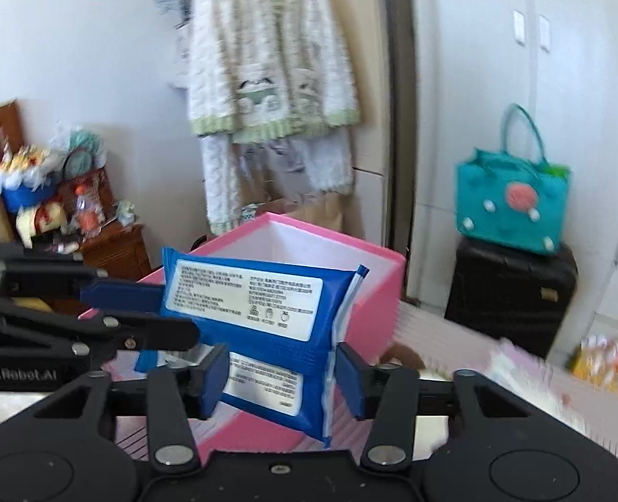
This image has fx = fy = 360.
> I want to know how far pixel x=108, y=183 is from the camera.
1.178 m
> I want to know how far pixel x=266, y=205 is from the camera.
1.408 m
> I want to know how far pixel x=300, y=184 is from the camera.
1.596 m
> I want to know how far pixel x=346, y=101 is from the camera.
1.132 m
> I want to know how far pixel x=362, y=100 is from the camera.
1.243 m
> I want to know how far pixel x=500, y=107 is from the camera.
0.865 m
